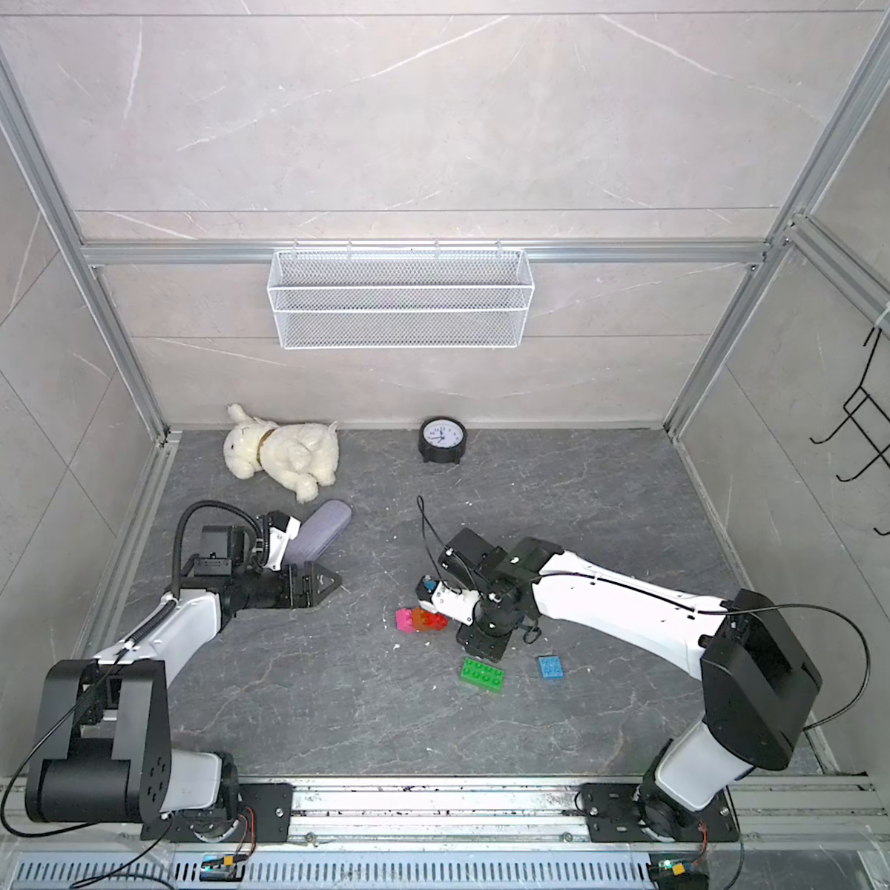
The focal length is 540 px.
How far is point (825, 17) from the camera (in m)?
0.71
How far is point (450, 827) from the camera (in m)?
0.74
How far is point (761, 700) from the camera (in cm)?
44.4
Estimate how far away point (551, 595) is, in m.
0.58
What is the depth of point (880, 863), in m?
0.72
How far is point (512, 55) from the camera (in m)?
0.73
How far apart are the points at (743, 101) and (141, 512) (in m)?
1.25
